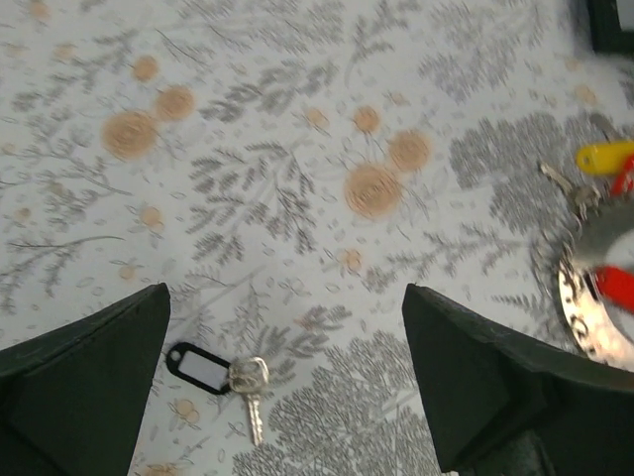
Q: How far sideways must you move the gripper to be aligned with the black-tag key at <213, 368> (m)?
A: Left: 0.047 m
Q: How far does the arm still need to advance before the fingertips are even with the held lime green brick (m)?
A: Can't see any held lime green brick
